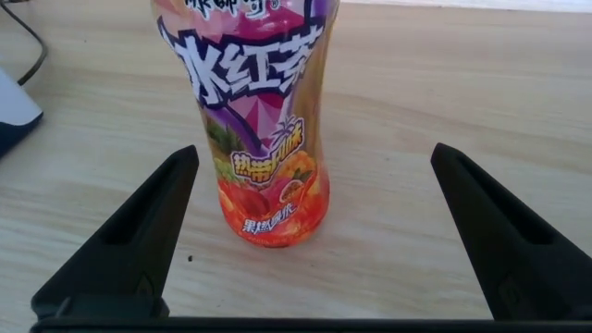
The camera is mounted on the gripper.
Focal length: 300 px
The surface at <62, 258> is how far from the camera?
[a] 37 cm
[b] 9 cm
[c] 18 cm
c
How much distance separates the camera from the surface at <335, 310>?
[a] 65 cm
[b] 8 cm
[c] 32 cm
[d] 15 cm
d
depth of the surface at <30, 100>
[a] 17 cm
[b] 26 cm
b
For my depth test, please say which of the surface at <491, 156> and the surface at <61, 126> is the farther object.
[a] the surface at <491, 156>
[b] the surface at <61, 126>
b
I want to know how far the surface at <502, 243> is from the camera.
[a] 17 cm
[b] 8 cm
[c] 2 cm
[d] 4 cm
b
